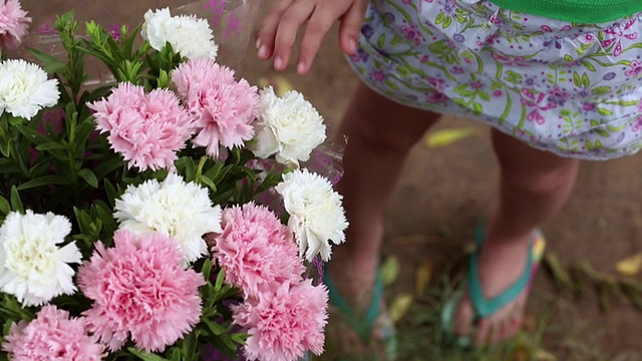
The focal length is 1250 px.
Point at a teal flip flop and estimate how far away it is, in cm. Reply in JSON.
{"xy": [477, 291], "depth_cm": 111.6}
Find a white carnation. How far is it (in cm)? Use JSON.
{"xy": [171, 213], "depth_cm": 69.5}
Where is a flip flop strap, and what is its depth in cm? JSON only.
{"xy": [501, 298], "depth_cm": 111.4}
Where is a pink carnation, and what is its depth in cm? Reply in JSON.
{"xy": [140, 292], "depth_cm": 67.9}
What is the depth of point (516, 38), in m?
0.83
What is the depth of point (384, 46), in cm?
89.4
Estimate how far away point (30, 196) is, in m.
0.75
